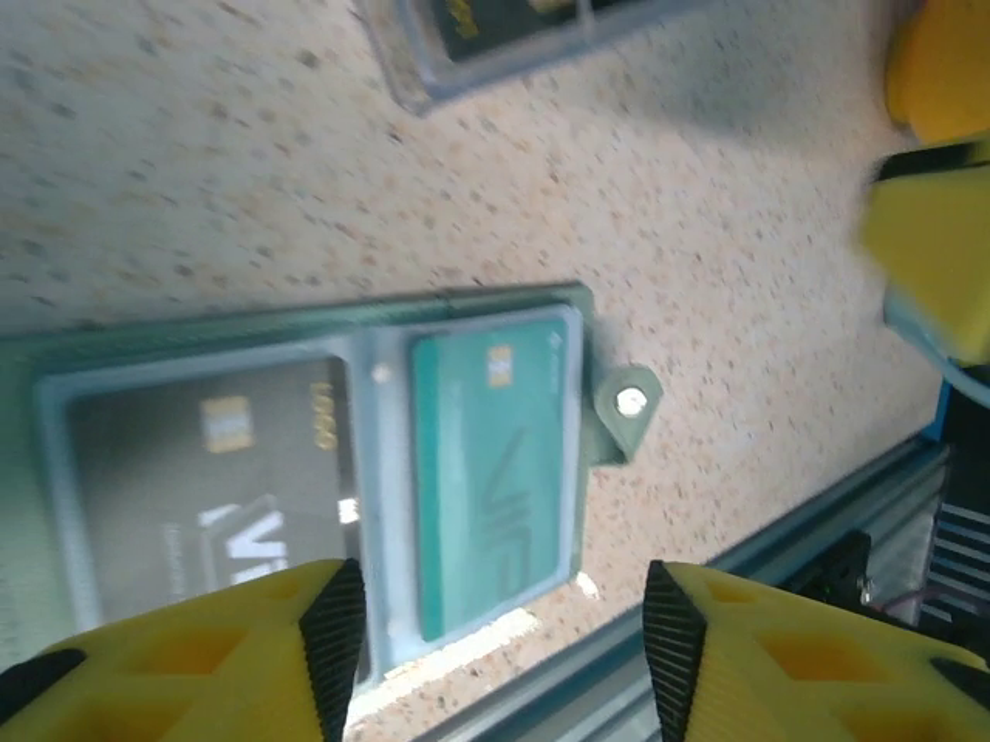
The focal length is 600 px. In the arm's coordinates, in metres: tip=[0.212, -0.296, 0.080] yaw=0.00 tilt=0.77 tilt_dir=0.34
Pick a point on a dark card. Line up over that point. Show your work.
Dark card: at (218, 479)
Going straight down, the gripper lands at: (326, 473)
Offset right in the picture ≈ -0.023 m
Offset up in the picture ≈ 0.005 m
Picture right, in the arm's axes = (cos(yaw), sin(yaw)) = (cos(0.00), sin(0.00)) = (1.000, 0.000)
Picture up, in the arm's axes = (-sin(yaw), cos(yaw)) = (0.000, 1.000)
Move = offset right * picture right + offset up * picture up = -0.023 * (1.000, 0.000) + 0.005 * (0.000, 1.000) = (-0.023, 0.005) m
Goal = tip + move = (0.212, -0.296) + (-0.023, 0.005) = (0.189, -0.291) m
Distance to move = sqrt((-0.023)^2 + 0.005^2) = 0.024 m
Lined up already (within 0.02 m)? 0.024 >= 0.02, so no
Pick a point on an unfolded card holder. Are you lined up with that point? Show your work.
Unfolded card holder: at (232, 348)
Going straight down, the gripper lands at: (326, 473)
Offset right in the picture ≈ -0.017 m
Offset up in the picture ≈ 0.031 m
Picture right, in the arm's axes = (cos(yaw), sin(yaw)) = (cos(0.00), sin(0.00)) = (1.000, 0.000)
Picture up, in the arm's axes = (-sin(yaw), cos(yaw)) = (0.000, 1.000)
Move = offset right * picture right + offset up * picture up = -0.017 * (1.000, 0.000) + 0.031 * (0.000, 1.000) = (-0.017, 0.031) m
Goal = tip + move = (0.212, -0.296) + (-0.017, 0.031) = (0.195, -0.265) m
Distance to move = sqrt((-0.017)^2 + 0.031^2) = 0.035 m
Lined up (within 0.02 m)? 0.035 >= 0.02, so no
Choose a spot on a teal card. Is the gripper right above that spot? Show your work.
Teal card: at (495, 464)
Going straight down, the gripper lands at: (326, 473)
Offset right in the picture ≈ 0.049 m
Offset up in the picture ≈ -0.010 m
Picture right, in the arm's axes = (cos(yaw), sin(yaw)) = (cos(0.00), sin(0.00)) = (1.000, 0.000)
Picture up, in the arm's axes = (-sin(yaw), cos(yaw)) = (0.000, 1.000)
Move = offset right * picture right + offset up * picture up = 0.049 * (1.000, 0.000) + (-0.010) * (0.000, 1.000) = (0.049, -0.010) m
Goal = tip + move = (0.212, -0.296) + (0.049, -0.010) = (0.261, -0.306) m
Distance to move = sqrt(0.049^2 + (-0.010)^2) = 0.050 m
Lined up (within 0.02 m)? 0.050 >= 0.02, so no
